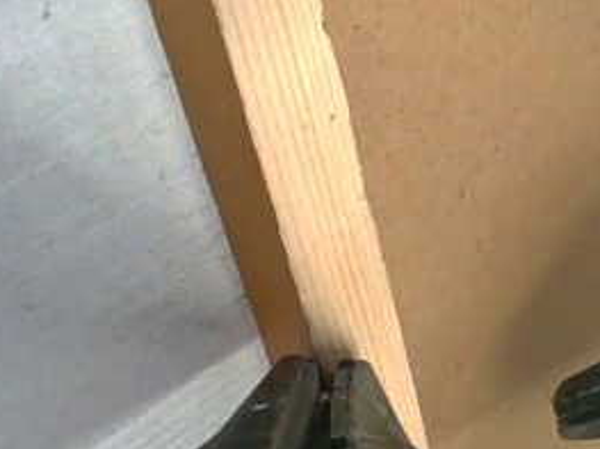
Of the pair the spot at pixel column 128, row 1 and the spot at pixel column 541, row 217, the one farther out is the spot at pixel column 541, row 217.
The estimated distance from the spot at pixel column 500, row 167 to the spot at pixel column 457, row 409 is five centimetres.
From the camera's viewpoint, the farther of the spot at pixel column 144, row 124 and the spot at pixel column 500, row 167 is the spot at pixel column 500, row 167.
The depth of the spot at pixel column 96, row 390 is fifteen centimetres.
In camera coordinates, the spot at pixel column 468, row 208 has a depth of seventeen centimetres.
Seen from the camera, the spot at pixel column 457, row 409 lies at a depth of eighteen centimetres.
The distance separating the spot at pixel column 541, row 217 and the spot at pixel column 468, row 208 is roughly two centimetres.
